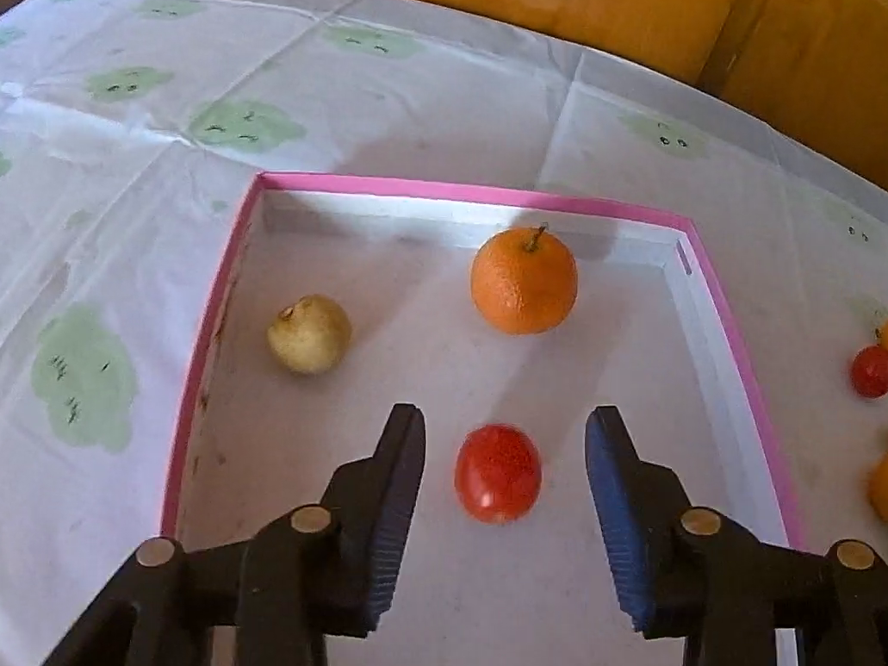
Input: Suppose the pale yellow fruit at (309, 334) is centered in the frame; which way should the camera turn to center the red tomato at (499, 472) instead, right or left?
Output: right
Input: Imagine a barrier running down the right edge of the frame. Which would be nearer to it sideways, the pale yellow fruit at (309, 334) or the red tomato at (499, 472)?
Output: the red tomato
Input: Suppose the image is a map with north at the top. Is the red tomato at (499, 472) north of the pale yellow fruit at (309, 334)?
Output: no
